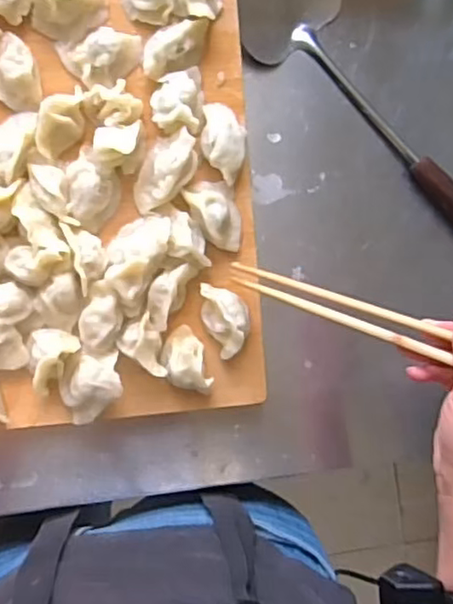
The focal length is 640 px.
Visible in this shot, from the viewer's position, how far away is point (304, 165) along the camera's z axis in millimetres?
566

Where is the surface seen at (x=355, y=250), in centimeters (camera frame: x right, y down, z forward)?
(11.1, -4.6, 57.2)

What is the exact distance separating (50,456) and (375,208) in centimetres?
34.9

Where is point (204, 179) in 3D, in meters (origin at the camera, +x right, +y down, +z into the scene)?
(-0.018, -0.098, 0.504)

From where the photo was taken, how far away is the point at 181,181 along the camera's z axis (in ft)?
1.612

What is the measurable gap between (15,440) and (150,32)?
1.128 ft

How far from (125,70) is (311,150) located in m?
0.178

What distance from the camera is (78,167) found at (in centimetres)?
47.6

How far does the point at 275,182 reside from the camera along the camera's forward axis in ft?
1.849

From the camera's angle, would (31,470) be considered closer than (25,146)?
No

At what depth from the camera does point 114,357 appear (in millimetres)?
493

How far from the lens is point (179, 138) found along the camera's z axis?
48.3cm

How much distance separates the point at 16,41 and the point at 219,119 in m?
0.166

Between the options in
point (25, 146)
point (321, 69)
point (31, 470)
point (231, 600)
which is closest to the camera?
point (231, 600)

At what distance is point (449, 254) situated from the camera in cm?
57.7

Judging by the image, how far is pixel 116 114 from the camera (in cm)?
46.9

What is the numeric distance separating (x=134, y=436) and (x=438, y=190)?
1.100ft

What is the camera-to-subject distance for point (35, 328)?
49.2 cm

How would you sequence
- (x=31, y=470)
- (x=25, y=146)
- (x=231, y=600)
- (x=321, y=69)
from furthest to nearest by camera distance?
(x=321, y=69), (x=31, y=470), (x=25, y=146), (x=231, y=600)

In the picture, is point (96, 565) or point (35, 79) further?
point (35, 79)

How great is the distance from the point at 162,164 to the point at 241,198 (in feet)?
0.236

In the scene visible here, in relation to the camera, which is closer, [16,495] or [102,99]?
[102,99]

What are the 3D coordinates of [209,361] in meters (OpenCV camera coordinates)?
(-0.014, 0.047, 0.520)
